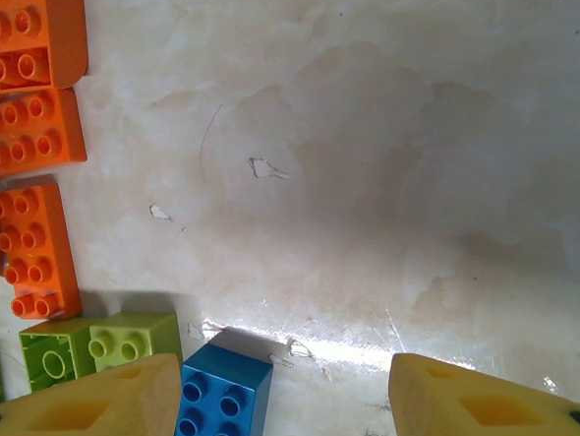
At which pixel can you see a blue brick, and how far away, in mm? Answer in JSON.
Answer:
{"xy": [218, 400], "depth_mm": 143}

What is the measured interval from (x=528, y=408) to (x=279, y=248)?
97mm

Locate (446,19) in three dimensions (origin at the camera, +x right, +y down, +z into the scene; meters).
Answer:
(0.049, -0.062, 0.122)

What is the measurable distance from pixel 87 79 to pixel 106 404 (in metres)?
0.148

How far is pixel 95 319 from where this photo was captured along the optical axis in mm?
176

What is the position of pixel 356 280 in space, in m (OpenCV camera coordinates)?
(0.024, 0.023, 0.142)

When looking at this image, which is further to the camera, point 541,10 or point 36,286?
point 36,286

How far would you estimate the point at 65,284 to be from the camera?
17.8 centimetres

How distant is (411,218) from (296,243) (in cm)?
4.3

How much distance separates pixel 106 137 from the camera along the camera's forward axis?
0.551ft

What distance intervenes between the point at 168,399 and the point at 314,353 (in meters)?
0.077

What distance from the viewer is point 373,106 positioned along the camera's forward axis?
0.434ft

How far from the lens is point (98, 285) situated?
0.181 m

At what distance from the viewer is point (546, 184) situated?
11.9 cm

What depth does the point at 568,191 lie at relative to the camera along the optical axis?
0.387ft

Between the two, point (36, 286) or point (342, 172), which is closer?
point (342, 172)

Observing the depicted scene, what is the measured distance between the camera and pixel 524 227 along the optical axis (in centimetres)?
12.3
